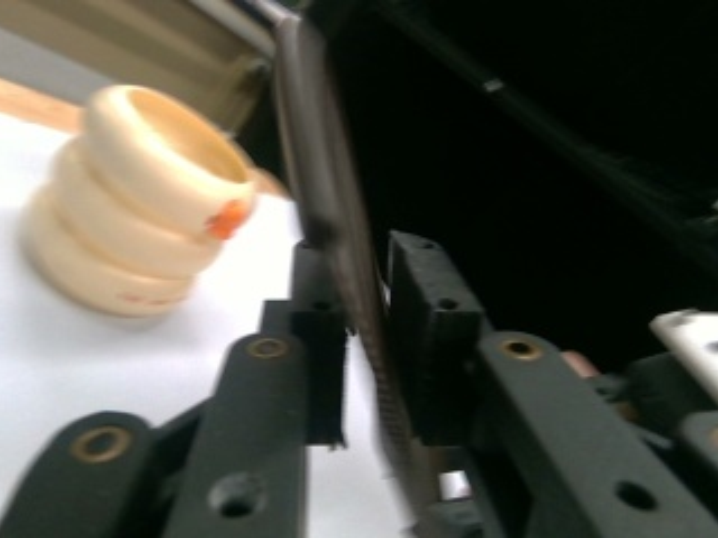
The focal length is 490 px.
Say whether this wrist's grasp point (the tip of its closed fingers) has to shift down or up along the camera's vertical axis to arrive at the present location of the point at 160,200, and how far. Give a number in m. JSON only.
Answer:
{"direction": "up", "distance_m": 0.040}

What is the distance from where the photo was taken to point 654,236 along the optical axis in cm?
107.9

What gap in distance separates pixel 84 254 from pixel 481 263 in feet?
3.639

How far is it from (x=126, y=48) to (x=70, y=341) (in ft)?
5.059

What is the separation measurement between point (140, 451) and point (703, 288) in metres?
1.218

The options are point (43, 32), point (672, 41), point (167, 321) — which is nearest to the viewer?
point (167, 321)

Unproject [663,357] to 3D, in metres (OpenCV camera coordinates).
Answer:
(0.121, 0.036, 0.206)

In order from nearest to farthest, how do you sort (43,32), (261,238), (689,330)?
(689,330)
(261,238)
(43,32)

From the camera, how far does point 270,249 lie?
483 mm

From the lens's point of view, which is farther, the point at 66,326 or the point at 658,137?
the point at 658,137

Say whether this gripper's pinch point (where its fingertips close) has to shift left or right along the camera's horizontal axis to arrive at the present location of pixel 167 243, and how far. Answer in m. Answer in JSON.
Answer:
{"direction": "left", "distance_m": 0.097}

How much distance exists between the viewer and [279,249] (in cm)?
49.8

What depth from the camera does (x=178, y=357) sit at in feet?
0.916

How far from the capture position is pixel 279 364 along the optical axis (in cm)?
7.0

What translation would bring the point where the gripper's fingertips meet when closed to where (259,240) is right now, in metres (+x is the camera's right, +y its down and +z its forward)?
(-0.099, -0.036, 0.367)

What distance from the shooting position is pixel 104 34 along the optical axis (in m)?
1.391

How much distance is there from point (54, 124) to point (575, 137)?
1099 millimetres

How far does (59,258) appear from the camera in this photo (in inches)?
9.29

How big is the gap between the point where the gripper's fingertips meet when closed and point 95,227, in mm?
175

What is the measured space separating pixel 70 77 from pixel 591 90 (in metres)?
1.499

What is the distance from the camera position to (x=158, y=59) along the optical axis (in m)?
1.545

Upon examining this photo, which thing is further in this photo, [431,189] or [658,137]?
[431,189]

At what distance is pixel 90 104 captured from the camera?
0.746 feet

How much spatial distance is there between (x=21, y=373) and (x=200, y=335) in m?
0.118

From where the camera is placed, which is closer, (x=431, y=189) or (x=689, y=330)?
(x=689, y=330)

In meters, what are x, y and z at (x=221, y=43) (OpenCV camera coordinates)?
(-0.477, -0.779, 1.638)

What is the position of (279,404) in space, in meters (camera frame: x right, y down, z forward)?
(-0.010, 0.018, 0.062)
